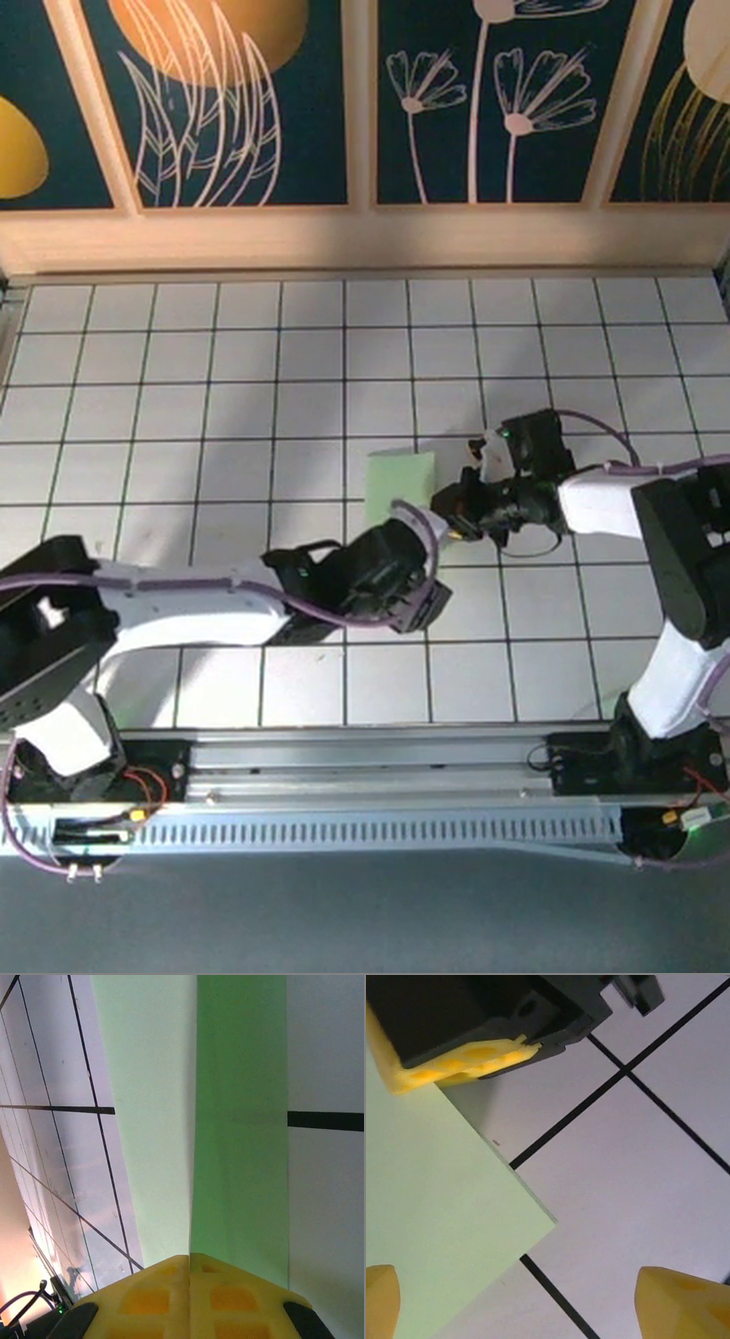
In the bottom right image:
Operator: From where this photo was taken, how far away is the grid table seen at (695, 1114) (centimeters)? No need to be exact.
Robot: about 19 cm
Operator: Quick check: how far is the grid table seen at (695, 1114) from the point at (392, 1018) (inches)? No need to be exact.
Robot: about 6 in
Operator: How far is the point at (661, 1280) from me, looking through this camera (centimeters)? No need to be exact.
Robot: about 8 cm
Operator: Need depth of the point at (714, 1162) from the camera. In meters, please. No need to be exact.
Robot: about 0.18 m
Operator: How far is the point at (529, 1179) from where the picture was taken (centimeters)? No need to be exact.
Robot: about 16 cm
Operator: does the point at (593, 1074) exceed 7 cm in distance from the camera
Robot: yes
